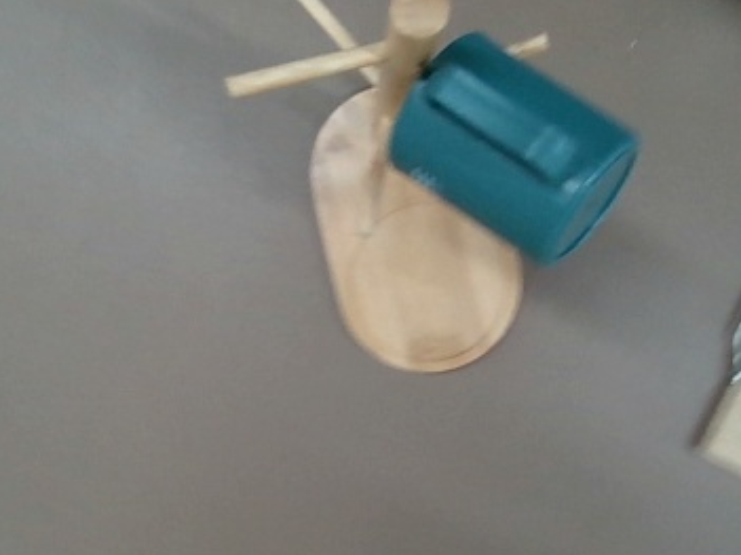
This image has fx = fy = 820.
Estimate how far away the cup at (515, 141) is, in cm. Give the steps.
True span: about 7.2 cm
Opposite edges: (467, 213), (554, 83)
Span in pixels = sqrt((554 - 467)^2 + (213 - 83)^2) = 156 px
Depth = focal length * true span / span in pixels = 820 * 7.2 / 156 = 37.8 cm
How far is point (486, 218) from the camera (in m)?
0.404
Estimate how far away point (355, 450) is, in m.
0.640
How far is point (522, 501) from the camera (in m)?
0.642
